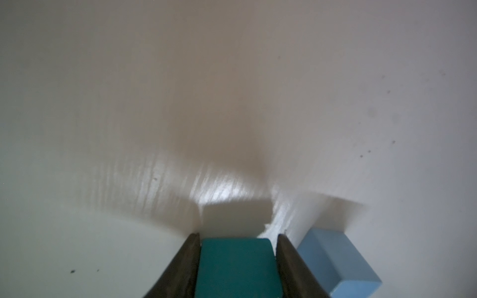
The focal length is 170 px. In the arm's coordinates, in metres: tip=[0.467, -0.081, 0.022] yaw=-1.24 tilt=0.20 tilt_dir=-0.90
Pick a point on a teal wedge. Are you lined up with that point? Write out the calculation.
Teal wedge: pixel (236, 266)
Going straight down, the gripper lands at: (238, 242)
Error right in the image ≈ -0.003 m
Error up in the image ≈ 0.002 m
Image right, in the arm's axes = (cos(yaw), sin(yaw)) = (cos(-1.24), sin(-1.24)) = (0.325, -0.946)
Image up, in the arm's axes = (-sin(yaw), cos(yaw)) = (0.946, 0.325)
Move = error right × image right + error up × image up = -0.003 × (0.325, -0.946) + 0.002 × (0.946, 0.325) = (0.001, 0.003) m
New position = tip + move = (0.467, -0.081) + (0.001, 0.003) = (0.468, -0.078) m
Distance to move = √(0.001² + 0.003²) = 0.003 m
Lined up (within 0.02 m)? 0.003 < 0.02, so yes
